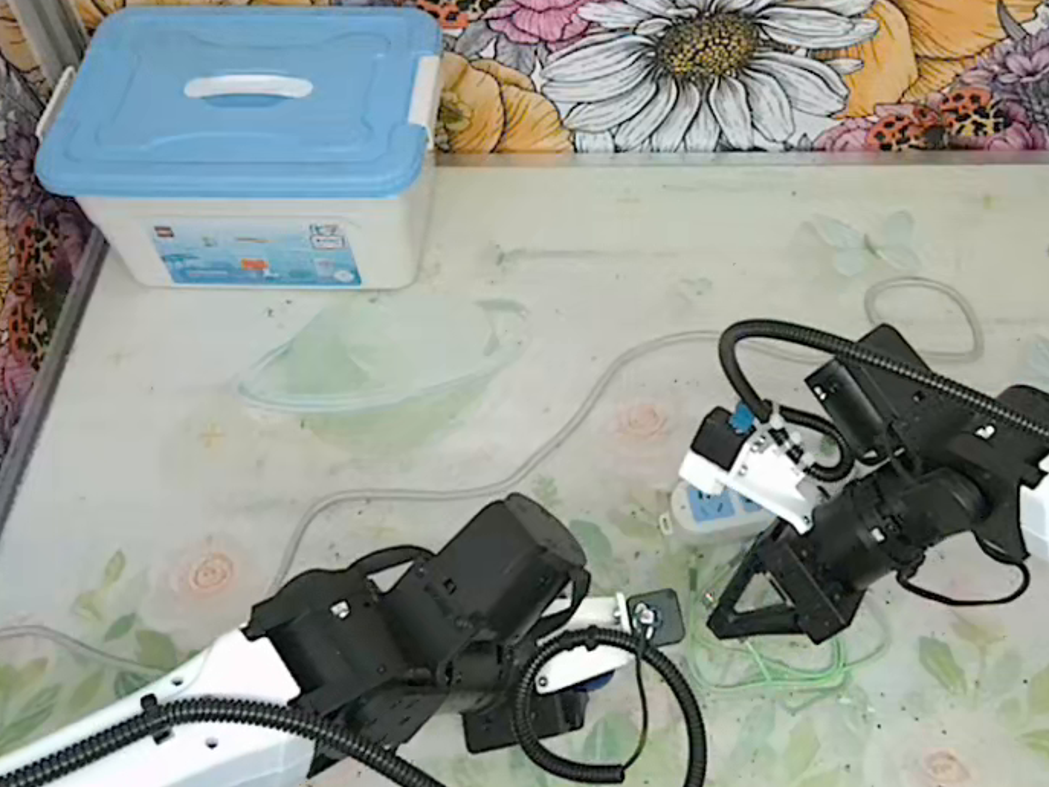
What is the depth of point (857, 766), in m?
0.846
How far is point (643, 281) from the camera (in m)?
1.138
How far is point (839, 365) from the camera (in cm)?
68.9
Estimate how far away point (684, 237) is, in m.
1.178
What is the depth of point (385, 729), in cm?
55.5
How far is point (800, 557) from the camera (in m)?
0.694
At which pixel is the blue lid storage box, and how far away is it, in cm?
(216, 185), 99.0 cm
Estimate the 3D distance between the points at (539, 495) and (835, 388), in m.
0.376
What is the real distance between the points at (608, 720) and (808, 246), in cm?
51.5
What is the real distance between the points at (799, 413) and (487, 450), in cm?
36.3
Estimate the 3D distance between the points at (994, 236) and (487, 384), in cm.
54.1
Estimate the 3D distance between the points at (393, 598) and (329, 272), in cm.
53.8
